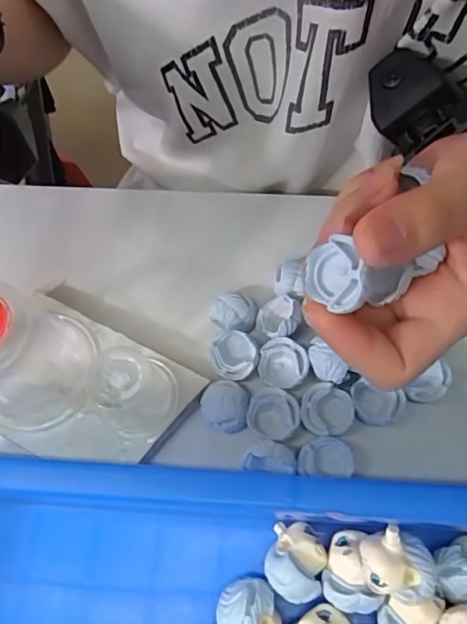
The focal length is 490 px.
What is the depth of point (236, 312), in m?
0.246
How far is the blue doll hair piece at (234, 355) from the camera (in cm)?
23.9
